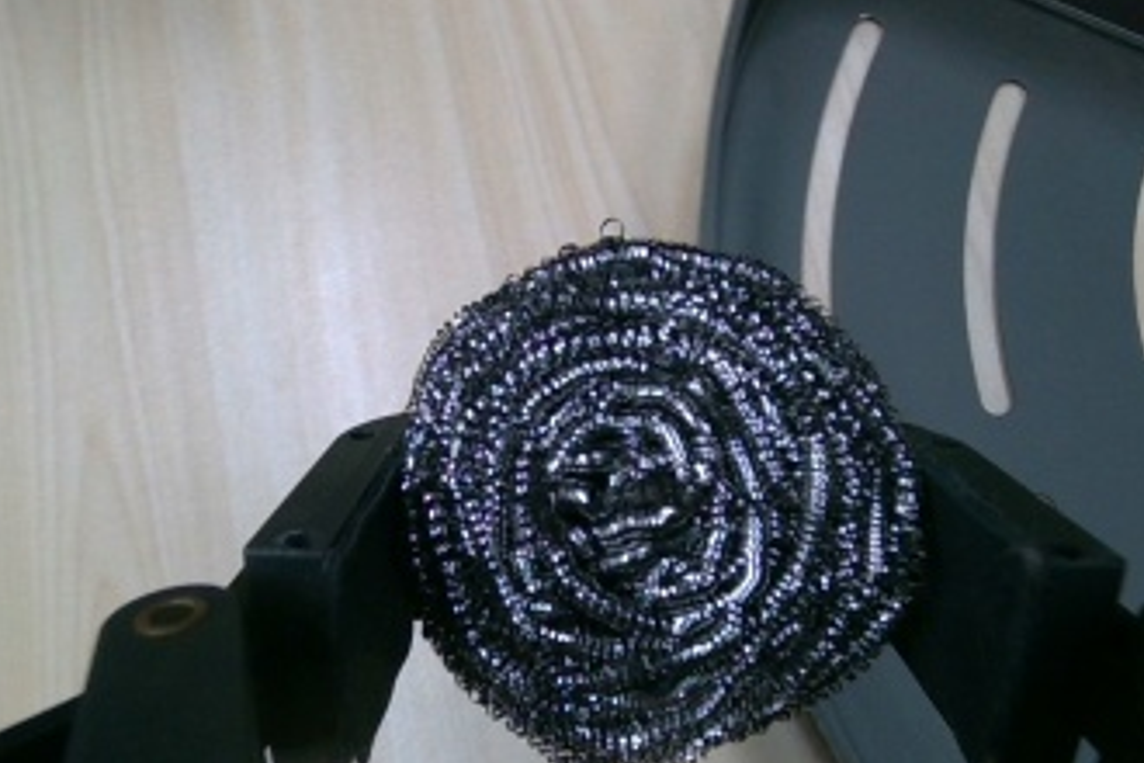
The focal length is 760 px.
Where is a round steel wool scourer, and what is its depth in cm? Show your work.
Pixel: (663, 469)
Edge pixels: (423, 624), (871, 372)
Span in the image = sqrt((871 - 423)^2 + (624 - 372)^2) = 514 px
True span ≈ 4.8 cm
Depth = focal length * true span / span in the image = 760 * 4.8 / 514 = 7.1 cm
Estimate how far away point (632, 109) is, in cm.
20.4
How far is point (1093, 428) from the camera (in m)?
0.178
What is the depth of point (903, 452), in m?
0.067
